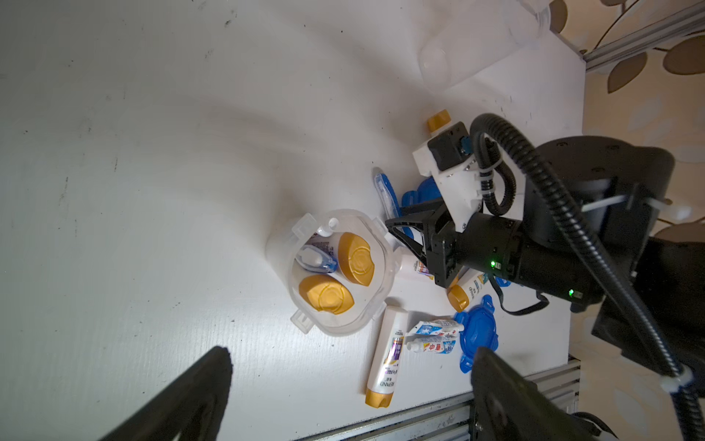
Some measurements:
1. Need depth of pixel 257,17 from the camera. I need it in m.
0.269 meters.
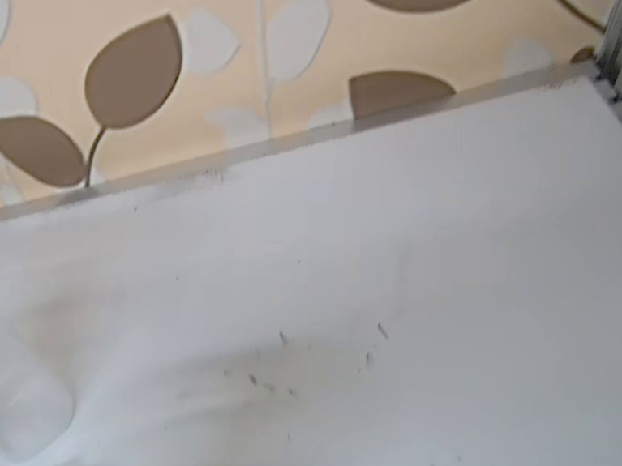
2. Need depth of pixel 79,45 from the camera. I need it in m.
0.455 meters.
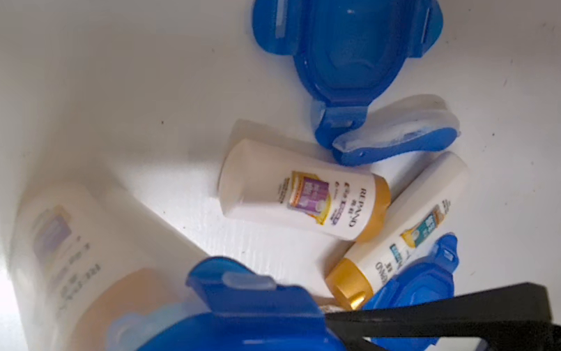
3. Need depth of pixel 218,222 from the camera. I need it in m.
0.266 meters.
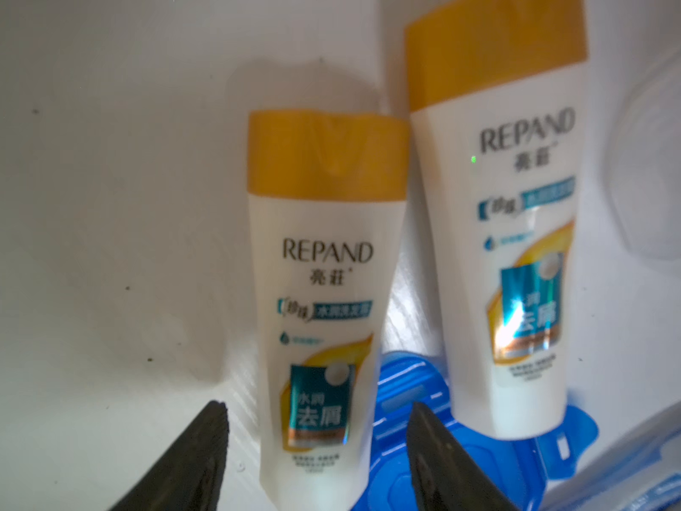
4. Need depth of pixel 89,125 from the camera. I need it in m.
0.071 meters.
